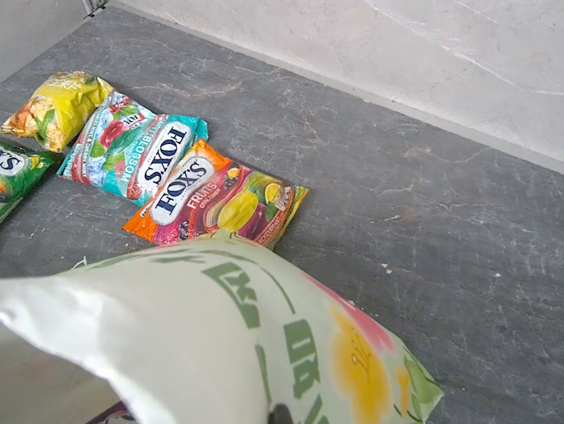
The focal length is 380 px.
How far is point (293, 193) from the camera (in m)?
0.421
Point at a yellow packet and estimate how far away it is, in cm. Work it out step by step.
Location: (52, 116)
Opposite edges: (35, 91), (80, 129)
Size in pixels = sqrt((80 - 35)**2 + (129 - 91)**2) = 59 px
Physical size ~ 7.9 cm
Distance from the camera = focal length * physical size / size in pixels = 380 * 7.9 / 59 = 50.9 cm
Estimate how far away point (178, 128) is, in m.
0.469
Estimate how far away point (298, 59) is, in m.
0.582
